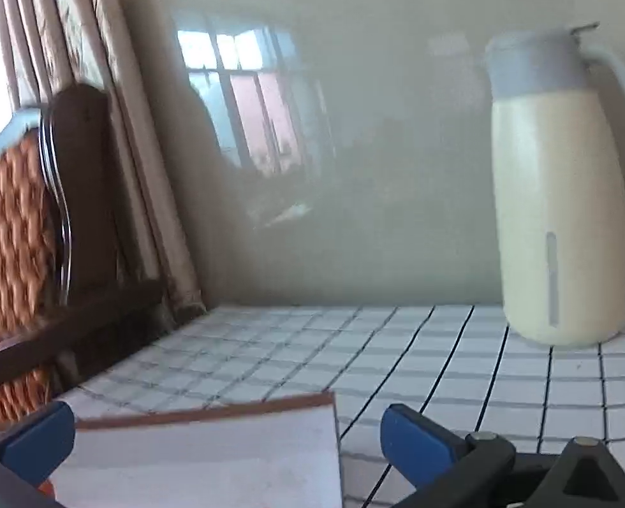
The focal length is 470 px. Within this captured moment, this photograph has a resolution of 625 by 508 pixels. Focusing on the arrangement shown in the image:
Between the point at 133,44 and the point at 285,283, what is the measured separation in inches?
18.63

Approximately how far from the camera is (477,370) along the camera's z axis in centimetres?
38.3

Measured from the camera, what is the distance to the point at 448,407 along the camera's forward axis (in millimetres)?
338

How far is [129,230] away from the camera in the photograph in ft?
2.395

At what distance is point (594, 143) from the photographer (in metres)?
0.341

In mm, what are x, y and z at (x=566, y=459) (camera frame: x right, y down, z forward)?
(50, 37, 75)

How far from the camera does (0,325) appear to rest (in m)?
0.685

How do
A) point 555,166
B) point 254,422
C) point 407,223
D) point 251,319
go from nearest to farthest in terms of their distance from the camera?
point 254,422
point 555,166
point 407,223
point 251,319

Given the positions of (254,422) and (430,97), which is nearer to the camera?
(254,422)

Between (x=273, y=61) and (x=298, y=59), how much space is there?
39 mm

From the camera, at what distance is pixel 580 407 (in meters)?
0.293

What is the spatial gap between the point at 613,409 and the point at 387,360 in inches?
8.61

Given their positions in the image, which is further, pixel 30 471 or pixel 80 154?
pixel 80 154

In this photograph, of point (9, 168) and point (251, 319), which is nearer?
point (251, 319)

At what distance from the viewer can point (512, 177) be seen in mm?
383

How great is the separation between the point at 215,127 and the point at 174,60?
0.440ft

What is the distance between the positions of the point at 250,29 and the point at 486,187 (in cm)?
37.3

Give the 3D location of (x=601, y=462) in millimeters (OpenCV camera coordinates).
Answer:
(58, 37, 73)

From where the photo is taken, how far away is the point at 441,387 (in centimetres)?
37.0

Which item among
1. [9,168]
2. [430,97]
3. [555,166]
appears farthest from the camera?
[9,168]

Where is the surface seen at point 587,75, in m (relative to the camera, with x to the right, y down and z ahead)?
(0.241, -0.155, 0.340)

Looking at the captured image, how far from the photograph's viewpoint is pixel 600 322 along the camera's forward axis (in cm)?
36.1

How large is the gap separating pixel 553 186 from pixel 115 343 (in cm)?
59.3
